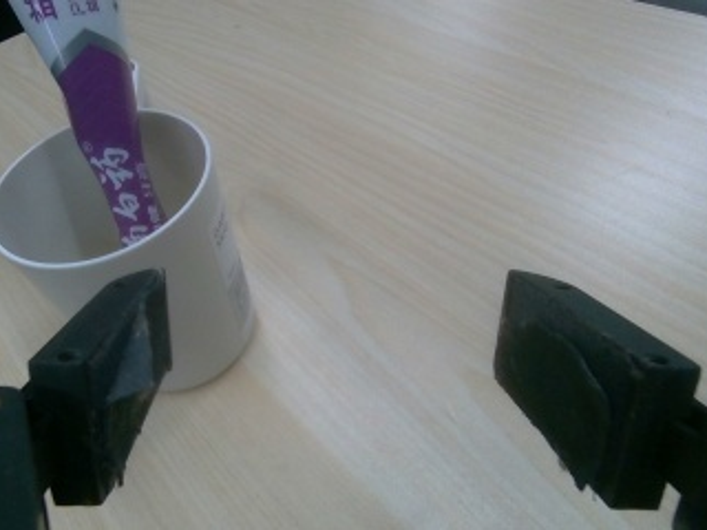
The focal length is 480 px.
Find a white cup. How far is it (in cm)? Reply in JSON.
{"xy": [49, 221], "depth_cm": 18.2}
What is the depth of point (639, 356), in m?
0.065
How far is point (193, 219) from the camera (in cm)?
14.9
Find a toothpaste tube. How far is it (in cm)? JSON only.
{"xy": [74, 27], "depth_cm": 14.0}
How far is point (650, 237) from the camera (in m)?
0.233
